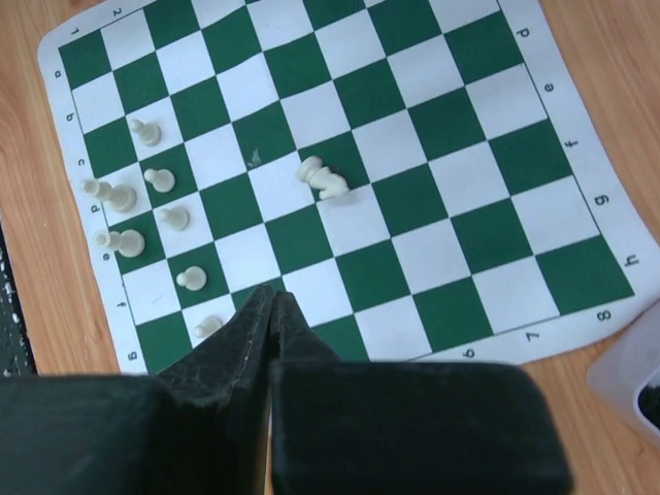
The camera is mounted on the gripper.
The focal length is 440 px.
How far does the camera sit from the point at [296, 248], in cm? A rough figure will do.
29

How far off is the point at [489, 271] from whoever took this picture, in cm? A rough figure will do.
27

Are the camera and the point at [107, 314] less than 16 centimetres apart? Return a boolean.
False

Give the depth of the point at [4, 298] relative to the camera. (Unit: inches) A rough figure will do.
12

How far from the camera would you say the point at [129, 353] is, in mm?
298

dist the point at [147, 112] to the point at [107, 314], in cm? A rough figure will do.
15

